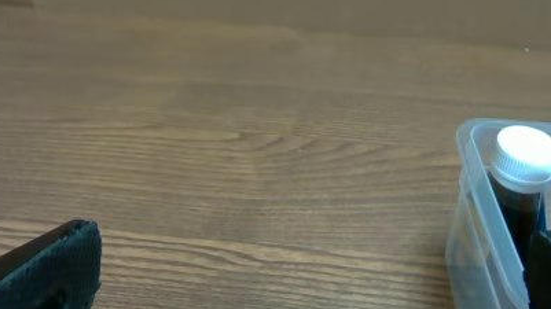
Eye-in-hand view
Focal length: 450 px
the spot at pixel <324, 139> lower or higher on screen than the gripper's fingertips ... higher
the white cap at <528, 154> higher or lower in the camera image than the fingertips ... higher
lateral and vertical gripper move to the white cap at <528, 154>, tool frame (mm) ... right by 102 / down by 47
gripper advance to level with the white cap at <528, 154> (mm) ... 104
